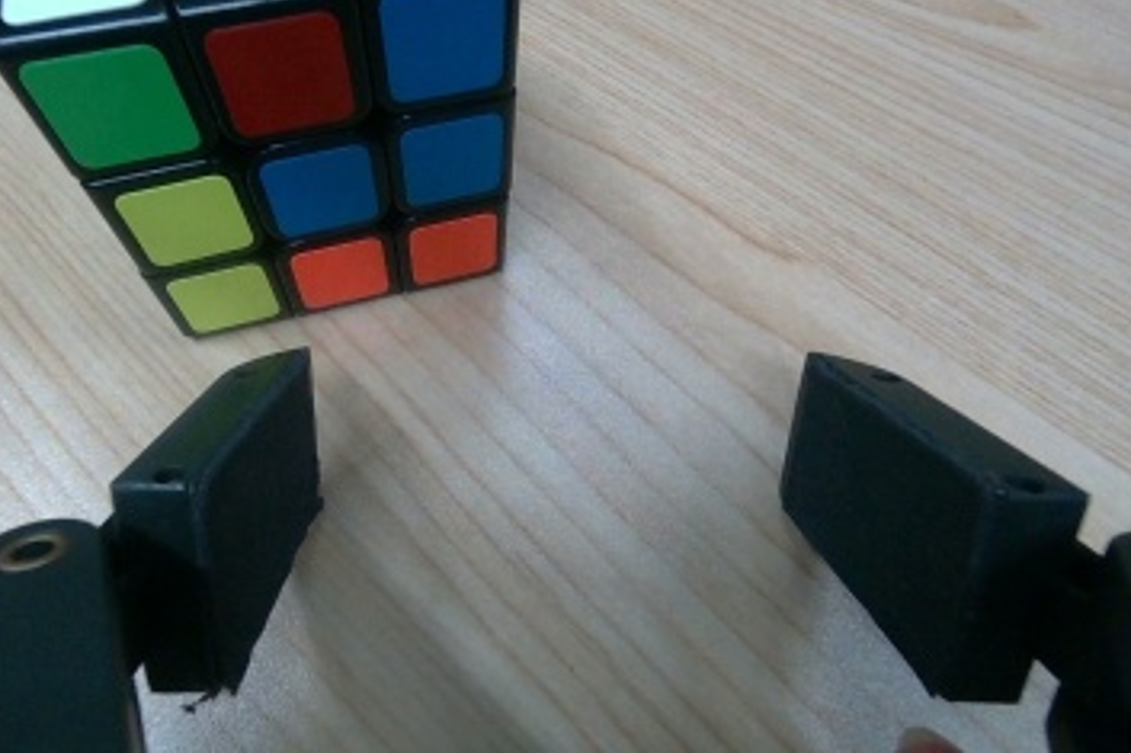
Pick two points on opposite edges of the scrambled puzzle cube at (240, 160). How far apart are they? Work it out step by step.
True span ≈ 5.6 cm
Endpoints: (65, 160), (511, 160)
Span in the image = 511 - 65 = 446 px
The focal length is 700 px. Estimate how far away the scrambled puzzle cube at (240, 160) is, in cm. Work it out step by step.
Distance from the camera = focal length · true span / span in the image = 700 · 5.6 / 446 = 8.8 cm
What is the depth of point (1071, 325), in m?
0.117
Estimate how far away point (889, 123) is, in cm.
14.1
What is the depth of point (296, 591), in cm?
9.7
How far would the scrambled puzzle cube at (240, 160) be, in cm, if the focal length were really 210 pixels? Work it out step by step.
Distance from the camera = focal length · true span / span in the image = 210 · 5.6 / 446 = 2.6 cm
